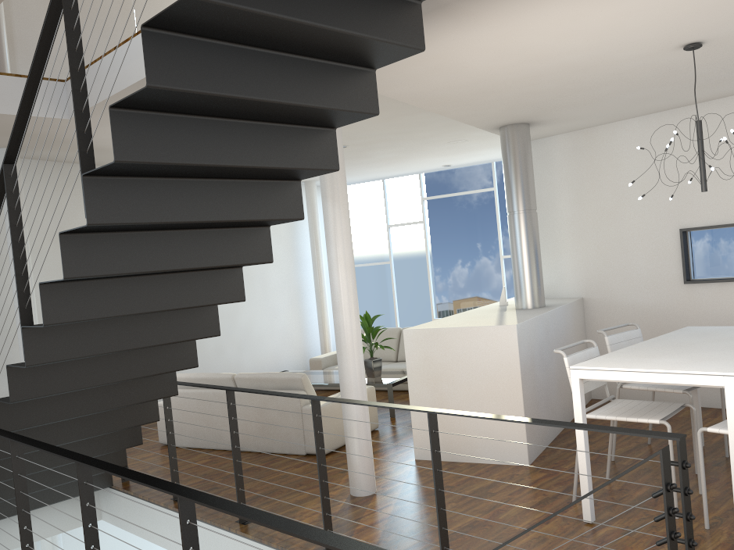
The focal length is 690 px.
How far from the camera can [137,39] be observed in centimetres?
380

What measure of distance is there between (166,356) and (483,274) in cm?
588

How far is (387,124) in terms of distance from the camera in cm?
568

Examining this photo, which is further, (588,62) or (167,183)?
(588,62)

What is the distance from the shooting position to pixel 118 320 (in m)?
3.10

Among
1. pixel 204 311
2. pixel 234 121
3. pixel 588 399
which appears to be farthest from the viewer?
pixel 588 399

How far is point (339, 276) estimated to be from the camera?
3813mm

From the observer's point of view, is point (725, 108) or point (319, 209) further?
point (319, 209)

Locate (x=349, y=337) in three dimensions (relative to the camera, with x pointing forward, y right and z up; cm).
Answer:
(382, -10, -34)

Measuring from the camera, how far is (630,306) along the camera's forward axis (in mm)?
5403

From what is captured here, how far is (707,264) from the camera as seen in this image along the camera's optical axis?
5.05 metres

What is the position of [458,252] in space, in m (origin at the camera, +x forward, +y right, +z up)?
(8.96, 1.18, 0.29)

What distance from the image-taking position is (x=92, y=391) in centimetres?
349

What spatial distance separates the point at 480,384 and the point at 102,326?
222 cm

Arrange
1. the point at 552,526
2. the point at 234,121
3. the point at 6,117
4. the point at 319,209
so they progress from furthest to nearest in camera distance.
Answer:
the point at 319,209, the point at 6,117, the point at 552,526, the point at 234,121

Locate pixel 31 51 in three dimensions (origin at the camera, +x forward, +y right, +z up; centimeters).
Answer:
(581, -279, 185)

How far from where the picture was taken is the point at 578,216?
566cm

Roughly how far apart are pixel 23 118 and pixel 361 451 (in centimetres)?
234

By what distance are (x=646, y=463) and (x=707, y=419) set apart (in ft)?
3.64

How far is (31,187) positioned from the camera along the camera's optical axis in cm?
571

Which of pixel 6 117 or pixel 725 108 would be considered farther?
pixel 725 108

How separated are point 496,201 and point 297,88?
6614 millimetres

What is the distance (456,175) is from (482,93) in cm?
494
